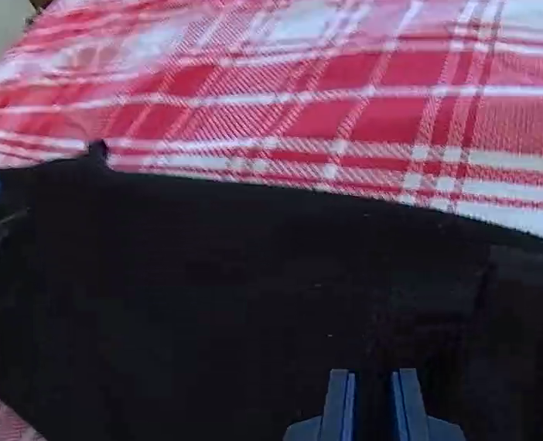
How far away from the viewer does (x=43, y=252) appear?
0.258 m

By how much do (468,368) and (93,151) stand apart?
0.866 ft

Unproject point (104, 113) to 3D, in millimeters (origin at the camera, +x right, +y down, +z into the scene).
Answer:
(-134, -85, 354)

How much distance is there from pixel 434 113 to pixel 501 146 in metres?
0.038

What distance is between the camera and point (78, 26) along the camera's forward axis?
0.563 m

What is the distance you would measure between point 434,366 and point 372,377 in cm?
1.8

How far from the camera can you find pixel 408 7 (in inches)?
10.64

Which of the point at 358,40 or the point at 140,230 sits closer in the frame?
the point at 140,230

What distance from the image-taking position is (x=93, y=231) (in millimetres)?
242

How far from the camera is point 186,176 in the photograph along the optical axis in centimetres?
23.6

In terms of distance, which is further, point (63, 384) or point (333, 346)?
point (63, 384)

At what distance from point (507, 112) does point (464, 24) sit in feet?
0.278

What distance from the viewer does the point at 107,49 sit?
446mm

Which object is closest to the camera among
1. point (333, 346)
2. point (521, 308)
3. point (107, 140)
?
point (521, 308)

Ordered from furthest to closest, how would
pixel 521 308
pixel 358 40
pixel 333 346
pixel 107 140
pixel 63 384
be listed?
pixel 107 140
pixel 358 40
pixel 63 384
pixel 333 346
pixel 521 308

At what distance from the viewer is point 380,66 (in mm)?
241

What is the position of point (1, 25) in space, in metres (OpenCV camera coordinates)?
(-1.323, -0.922, 1.860)

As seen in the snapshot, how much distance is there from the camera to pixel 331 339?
14.6 cm

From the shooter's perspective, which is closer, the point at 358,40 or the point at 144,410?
the point at 144,410

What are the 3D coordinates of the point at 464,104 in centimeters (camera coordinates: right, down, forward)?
(8.4, -5.3, 19.5)

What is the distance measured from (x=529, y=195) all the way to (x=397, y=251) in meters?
0.056

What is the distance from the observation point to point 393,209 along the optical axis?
0.546 feet

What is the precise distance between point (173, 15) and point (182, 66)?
12.0 cm
